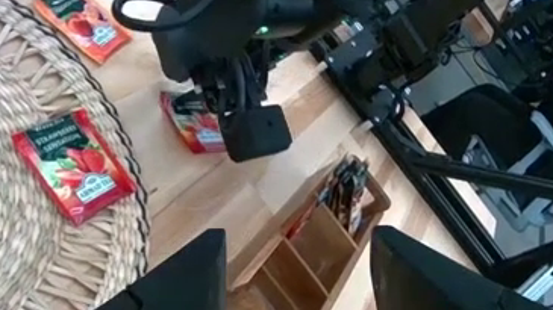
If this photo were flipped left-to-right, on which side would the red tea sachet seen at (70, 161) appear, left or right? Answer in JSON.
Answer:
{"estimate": "right"}
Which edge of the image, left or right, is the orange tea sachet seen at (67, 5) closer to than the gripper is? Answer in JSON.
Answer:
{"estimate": "left"}
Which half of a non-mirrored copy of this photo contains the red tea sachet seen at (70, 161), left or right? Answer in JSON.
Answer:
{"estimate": "left"}
